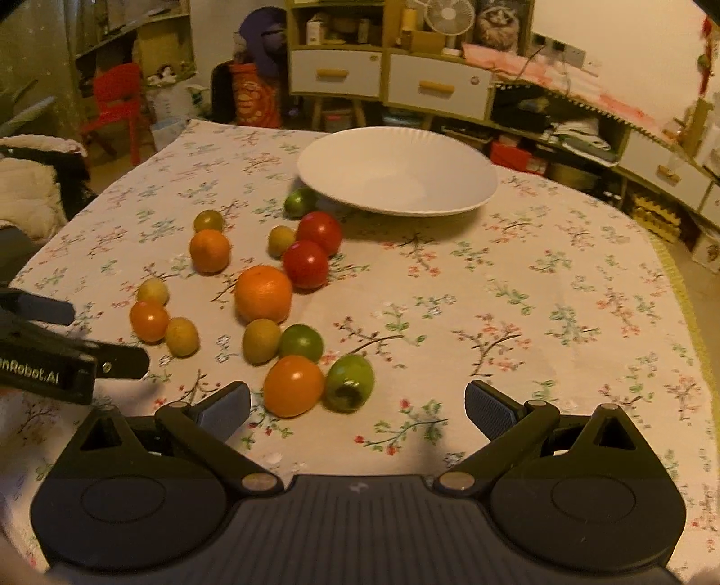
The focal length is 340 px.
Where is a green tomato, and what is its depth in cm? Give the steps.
Pixel: (350, 381)
Endpoints: (345, 413), (354, 354)
Size in pixels = √((354 − 345)² + (413 − 354)²) = 60 px
Real size ≈ 3.4 cm
Distance from the camera = focal length × real size ÷ size in pixels = 340 × 3.4 ÷ 60 = 19.3 cm
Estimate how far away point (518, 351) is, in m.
0.213
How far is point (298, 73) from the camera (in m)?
1.060
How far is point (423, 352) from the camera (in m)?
0.216
